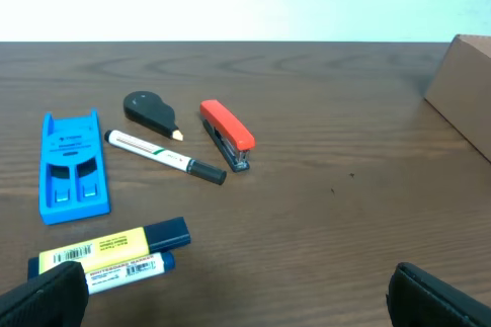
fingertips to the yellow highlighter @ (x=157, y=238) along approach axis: 13.3 cm
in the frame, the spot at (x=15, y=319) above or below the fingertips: below
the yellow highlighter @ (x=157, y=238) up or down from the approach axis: down
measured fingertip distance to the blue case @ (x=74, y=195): 22.4 cm
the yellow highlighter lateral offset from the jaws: 6.0 cm left
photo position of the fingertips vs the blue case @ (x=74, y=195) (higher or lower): lower
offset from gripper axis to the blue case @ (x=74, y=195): 13.5 cm left / 7.2 cm down
